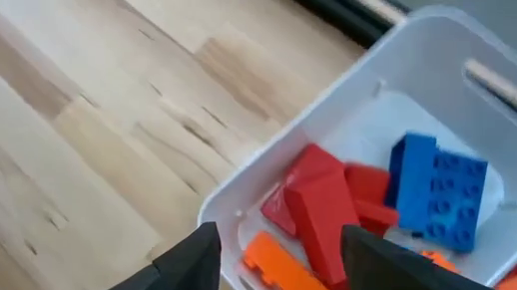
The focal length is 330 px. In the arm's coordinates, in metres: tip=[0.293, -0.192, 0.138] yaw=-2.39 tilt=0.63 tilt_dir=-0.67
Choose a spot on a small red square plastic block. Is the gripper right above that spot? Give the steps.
Small red square plastic block: at (314, 162)
Where the gripper would land: (285, 252)
Gap right in the image ≈ 0.021 m
Gap up in the image ≈ 0.059 m
Image right, in the arm's axes = (cos(yaw), sin(yaw)) = (cos(-2.39), sin(-2.39)) = (-0.731, -0.683)
Image up, in the arm's axes = (-sin(yaw), cos(yaw)) = (0.683, -0.731)
Move = gap right * image right + gap up * image up = 0.021 * (-0.731, -0.683) + 0.059 * (0.683, -0.731) = (0.025, -0.057) m
Goal = tip + move = (0.293, -0.192) + (0.025, -0.057) = (0.318, -0.249) m
Length of the move = sqrt(0.025^2 + (-0.057)^2) = 0.062 m
Lined up (within 0.02 m)? 0.062 >= 0.02, so no
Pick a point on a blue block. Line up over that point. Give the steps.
Blue block: at (414, 150)
Where the gripper would land: (285, 252)
Gap right in the image ≈ 0.086 m
Gap up in the image ≈ 0.064 m
Image right, in the arm's axes = (cos(yaw), sin(yaw)) = (cos(-2.39), sin(-2.39)) = (-0.731, -0.683)
Image up, in the arm's axes = (-sin(yaw), cos(yaw)) = (0.683, -0.731)
Move = gap right * image right + gap up * image up = 0.086 * (-0.731, -0.683) + 0.064 * (0.683, -0.731) = (-0.019, -0.106) m
Goal = tip + move = (0.293, -0.192) + (-0.019, -0.106) = (0.274, -0.298) m
Length of the move = sqrt((-0.019)^2 + (-0.106)^2) = 0.108 m
Lined up before the move (within 0.02 m)? 0.108 >= 0.02, so no
